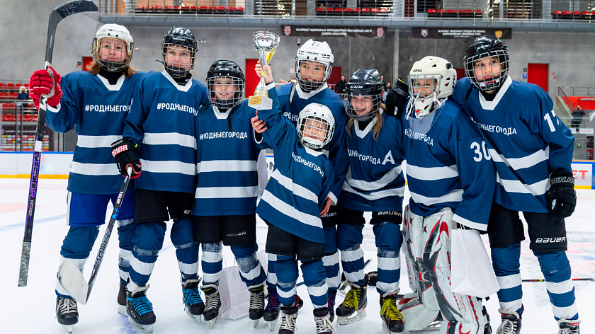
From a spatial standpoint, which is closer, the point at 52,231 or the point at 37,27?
the point at 52,231

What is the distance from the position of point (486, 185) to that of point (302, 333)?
1259 mm

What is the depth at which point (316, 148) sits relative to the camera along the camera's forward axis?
2.44m

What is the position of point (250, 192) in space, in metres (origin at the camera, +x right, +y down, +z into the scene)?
(-0.27, 0.15, 2.65)

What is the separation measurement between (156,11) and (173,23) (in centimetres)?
75

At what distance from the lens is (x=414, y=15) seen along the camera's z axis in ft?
49.7

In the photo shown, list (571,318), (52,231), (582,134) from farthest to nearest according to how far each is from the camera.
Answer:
(582,134) → (52,231) → (571,318)

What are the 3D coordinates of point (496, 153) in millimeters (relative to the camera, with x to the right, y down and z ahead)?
(995, -69, 2291)

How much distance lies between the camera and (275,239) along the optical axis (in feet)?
7.78

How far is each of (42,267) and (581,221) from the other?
19.6 feet

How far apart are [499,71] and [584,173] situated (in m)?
7.99

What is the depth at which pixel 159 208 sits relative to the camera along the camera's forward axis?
2.58m

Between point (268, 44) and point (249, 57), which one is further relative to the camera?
point (249, 57)

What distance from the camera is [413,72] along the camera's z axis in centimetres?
235

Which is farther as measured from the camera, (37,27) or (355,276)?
(37,27)

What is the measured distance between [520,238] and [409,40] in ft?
47.5

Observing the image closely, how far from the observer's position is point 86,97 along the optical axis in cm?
263

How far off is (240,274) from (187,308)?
359 millimetres

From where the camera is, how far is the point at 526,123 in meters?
2.26

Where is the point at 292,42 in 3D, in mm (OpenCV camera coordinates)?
(-178, -4180, 15289)

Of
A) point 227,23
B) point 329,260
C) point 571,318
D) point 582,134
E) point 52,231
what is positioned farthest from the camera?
point 227,23

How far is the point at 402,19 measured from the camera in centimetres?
1444

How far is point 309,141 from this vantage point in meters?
2.40
